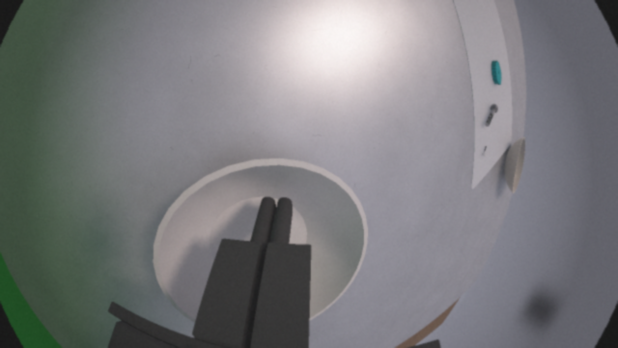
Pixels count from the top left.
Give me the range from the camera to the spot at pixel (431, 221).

roughly 22.7 centimetres

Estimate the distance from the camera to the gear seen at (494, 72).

roughly 22.4 centimetres

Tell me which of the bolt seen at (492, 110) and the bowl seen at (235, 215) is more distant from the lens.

the bolt

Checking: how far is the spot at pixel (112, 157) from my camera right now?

roughly 8.3 centimetres

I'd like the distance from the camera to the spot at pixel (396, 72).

roughly 14.8 centimetres

